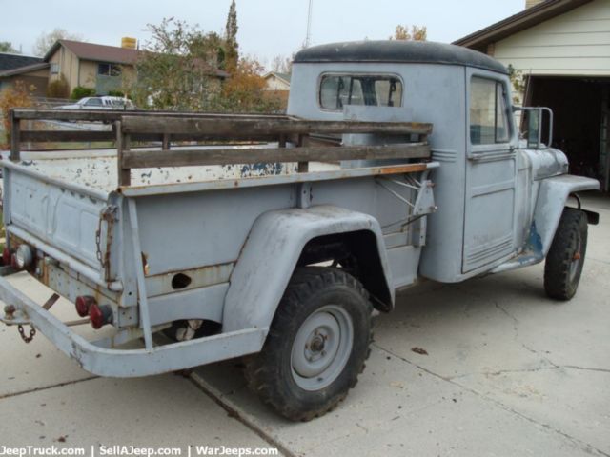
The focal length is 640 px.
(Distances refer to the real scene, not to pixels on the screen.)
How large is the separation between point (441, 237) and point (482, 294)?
1936mm

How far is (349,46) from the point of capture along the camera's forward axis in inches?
193

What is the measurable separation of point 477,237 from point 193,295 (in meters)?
2.45

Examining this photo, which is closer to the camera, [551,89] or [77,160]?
[77,160]

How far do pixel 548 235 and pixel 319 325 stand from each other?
2844mm

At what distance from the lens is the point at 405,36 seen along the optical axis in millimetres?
34281

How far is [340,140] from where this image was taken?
4.93m

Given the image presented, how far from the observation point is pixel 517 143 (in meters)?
5.34

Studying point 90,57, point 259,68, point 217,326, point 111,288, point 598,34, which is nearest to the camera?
point 111,288

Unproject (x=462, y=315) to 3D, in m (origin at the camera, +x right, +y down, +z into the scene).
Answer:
(1.39, 0.77, 5.66)

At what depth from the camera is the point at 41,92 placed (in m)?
50.1

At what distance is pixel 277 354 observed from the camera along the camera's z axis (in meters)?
3.39

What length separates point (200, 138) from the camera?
4.81 metres

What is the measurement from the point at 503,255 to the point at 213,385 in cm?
265

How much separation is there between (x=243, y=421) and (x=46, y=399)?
1211 millimetres

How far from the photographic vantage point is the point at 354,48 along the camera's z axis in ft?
15.9

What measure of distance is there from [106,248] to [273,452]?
1376 millimetres

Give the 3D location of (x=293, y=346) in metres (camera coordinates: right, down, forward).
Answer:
(-0.07, 0.64, 3.51)

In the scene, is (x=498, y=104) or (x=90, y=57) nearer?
(x=498, y=104)

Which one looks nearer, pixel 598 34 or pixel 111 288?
pixel 111 288

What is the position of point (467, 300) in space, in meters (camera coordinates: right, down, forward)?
(1.54, 0.68, 6.09)

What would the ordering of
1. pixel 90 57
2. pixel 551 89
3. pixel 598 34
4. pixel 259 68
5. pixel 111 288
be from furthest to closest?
pixel 90 57
pixel 259 68
pixel 551 89
pixel 598 34
pixel 111 288

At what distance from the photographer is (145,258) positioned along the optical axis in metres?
3.07
